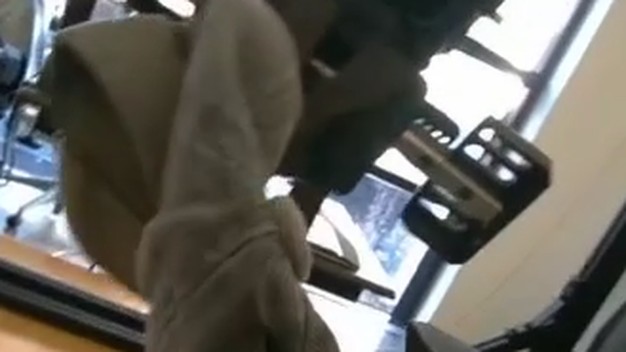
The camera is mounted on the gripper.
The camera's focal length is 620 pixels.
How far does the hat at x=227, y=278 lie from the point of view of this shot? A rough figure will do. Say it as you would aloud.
eleven centimetres
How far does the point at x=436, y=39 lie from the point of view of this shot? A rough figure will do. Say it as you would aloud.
twenty-five centimetres
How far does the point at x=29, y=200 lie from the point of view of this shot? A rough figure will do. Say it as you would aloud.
two hundred eighty-seven centimetres
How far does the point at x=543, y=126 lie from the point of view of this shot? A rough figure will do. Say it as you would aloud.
three hundred thirty-six centimetres
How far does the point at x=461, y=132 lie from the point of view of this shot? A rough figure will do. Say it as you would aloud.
twenty-five centimetres
